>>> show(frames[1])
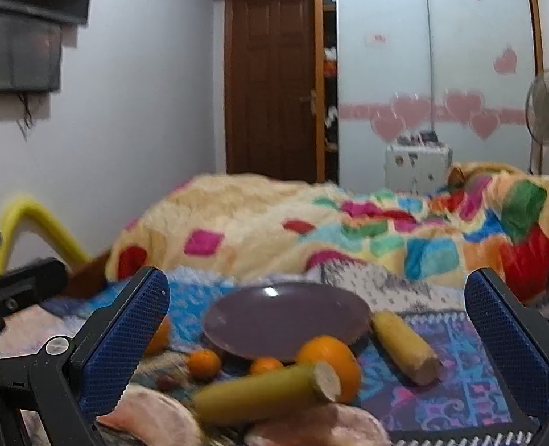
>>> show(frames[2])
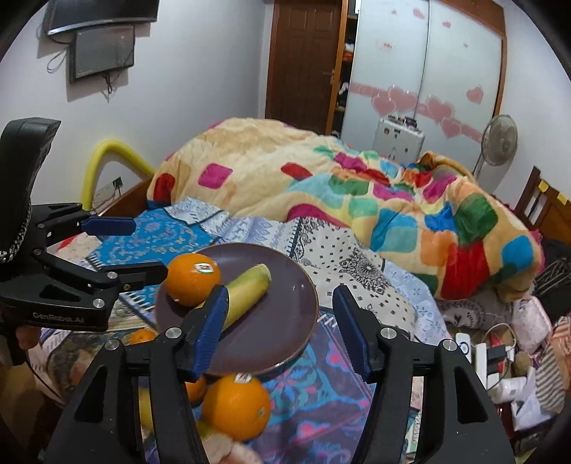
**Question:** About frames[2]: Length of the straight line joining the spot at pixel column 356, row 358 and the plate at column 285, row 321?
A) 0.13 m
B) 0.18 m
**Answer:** B)

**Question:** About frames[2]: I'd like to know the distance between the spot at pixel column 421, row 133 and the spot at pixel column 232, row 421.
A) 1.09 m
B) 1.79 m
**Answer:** B)

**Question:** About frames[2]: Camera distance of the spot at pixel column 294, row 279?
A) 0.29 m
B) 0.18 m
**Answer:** A)

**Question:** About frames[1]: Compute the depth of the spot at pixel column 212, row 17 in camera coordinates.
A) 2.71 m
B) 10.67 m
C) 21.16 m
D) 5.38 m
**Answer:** A)

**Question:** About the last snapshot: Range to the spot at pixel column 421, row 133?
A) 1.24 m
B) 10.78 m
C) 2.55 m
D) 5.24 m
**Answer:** A)

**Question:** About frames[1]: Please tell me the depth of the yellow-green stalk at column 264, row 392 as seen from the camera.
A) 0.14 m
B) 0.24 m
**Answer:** B)

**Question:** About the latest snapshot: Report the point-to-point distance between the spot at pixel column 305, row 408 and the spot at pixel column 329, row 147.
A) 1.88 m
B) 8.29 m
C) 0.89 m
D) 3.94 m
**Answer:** C)

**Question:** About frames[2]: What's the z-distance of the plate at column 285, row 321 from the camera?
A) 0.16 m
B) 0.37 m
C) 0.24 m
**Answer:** C)

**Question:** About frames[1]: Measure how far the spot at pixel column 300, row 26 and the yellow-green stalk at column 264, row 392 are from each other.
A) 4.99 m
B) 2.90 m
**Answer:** B)

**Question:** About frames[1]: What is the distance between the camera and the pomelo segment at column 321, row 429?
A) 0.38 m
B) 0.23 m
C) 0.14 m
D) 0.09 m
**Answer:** B)

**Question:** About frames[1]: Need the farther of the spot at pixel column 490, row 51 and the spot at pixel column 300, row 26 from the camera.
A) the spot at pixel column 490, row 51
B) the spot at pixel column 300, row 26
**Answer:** B)

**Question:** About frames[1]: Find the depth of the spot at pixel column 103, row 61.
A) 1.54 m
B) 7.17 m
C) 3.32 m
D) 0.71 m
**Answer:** A)

